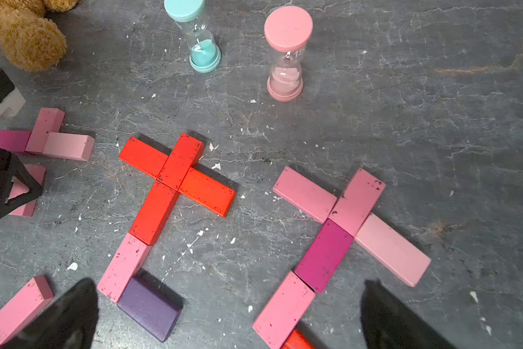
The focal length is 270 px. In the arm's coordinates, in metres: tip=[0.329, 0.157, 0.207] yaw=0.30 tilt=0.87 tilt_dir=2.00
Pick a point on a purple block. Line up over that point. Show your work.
Purple block: at (319, 264)
Going straight down, the gripper lands at: (262, 270)
Error right in the picture ≈ 0.055 m
Error up in the picture ≈ 0.006 m
Picture right, in the arm's axes = (cos(yaw), sin(yaw)) = (cos(0.30), sin(0.30)) = (0.955, 0.296)
Picture up, in the arm's axes = (-sin(yaw), cos(yaw)) = (-0.296, 0.955)
Move = error right * picture right + error up * picture up = 0.055 * (0.955, 0.296) + 0.006 * (-0.296, 0.955) = (0.051, 0.022) m
New position = tip + move = (0.329, 0.157) + (0.051, 0.022) = (0.380, 0.179) m
Distance to move = sqrt(0.051^2 + 0.022^2) = 0.056 m
Lined up already (within 0.02 m)? 0.056 >= 0.02, so no
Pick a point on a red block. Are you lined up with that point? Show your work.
Red block: at (150, 221)
Going straight down, the gripper lands at: (262, 270)
Error right in the picture ≈ -0.120 m
Error up in the picture ≈ 0.045 m
Picture right, in the arm's axes = (cos(yaw), sin(yaw)) = (cos(0.30), sin(0.30)) = (0.955, 0.296)
Picture up, in the arm's axes = (-sin(yaw), cos(yaw)) = (-0.296, 0.955)
Move = error right * picture right + error up * picture up = -0.120 * (0.955, 0.296) + 0.045 * (-0.296, 0.955) = (-0.128, 0.007) m
New position = tip + move = (0.329, 0.157) + (-0.128, 0.007) = (0.201, 0.164) m
Distance to move = sqrt((-0.128)^2 + 0.007^2) = 0.128 m
Lined up (within 0.02 m)? 0.128 >= 0.02, so no
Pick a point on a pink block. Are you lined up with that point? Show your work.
Pink block: at (34, 297)
Going straight down, the gripper lands at: (262, 270)
Error right in the picture ≈ -0.246 m
Error up in the picture ≈ -0.027 m
Picture right, in the arm's axes = (cos(yaw), sin(yaw)) = (cos(0.30), sin(0.30)) = (0.955, 0.296)
Picture up, in the arm's axes = (-sin(yaw), cos(yaw)) = (-0.296, 0.955)
Move = error right * picture right + error up * picture up = -0.246 * (0.955, 0.296) + (-0.027) * (-0.296, 0.955) = (-0.227, -0.099) m
New position = tip + move = (0.329, 0.157) + (-0.227, -0.099) = (0.102, 0.058) m
Distance to move = sqrt((-0.227)^2 + (-0.099)^2) = 0.248 m
Lined up (within 0.02 m)? 0.248 >= 0.02, so no
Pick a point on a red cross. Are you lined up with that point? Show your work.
Red cross: at (179, 180)
Going straight down, the gripper lands at: (262, 270)
Error right in the picture ≈ -0.089 m
Error up in the picture ≈ 0.086 m
Picture right, in the arm's axes = (cos(yaw), sin(yaw)) = (cos(0.30), sin(0.30)) = (0.955, 0.296)
Picture up, in the arm's axes = (-sin(yaw), cos(yaw)) = (-0.296, 0.955)
Move = error right * picture right + error up * picture up = -0.089 * (0.955, 0.296) + 0.086 * (-0.296, 0.955) = (-0.110, 0.056) m
New position = tip + move = (0.329, 0.157) + (-0.110, 0.056) = (0.219, 0.213) m
Distance to move = sqrt((-0.110)^2 + 0.056^2) = 0.123 m
Lined up (within 0.02 m)? 0.123 >= 0.02, so no
